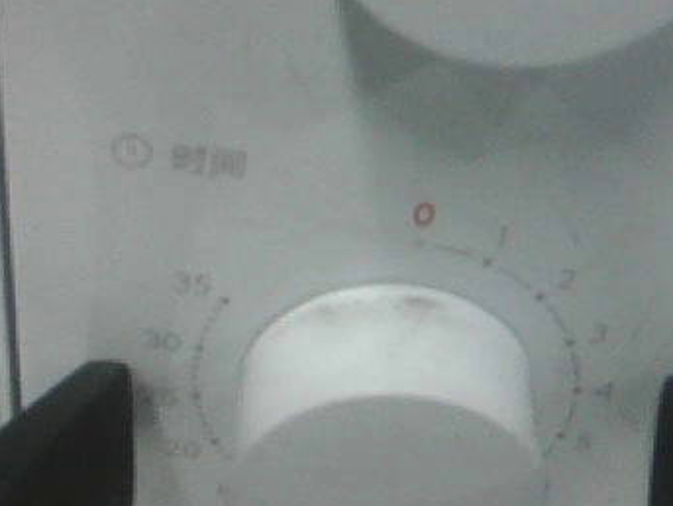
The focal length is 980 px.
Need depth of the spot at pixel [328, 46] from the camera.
9.5 centimeters
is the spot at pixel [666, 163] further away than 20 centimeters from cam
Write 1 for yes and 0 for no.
0
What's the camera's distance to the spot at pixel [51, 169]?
10.6 centimeters
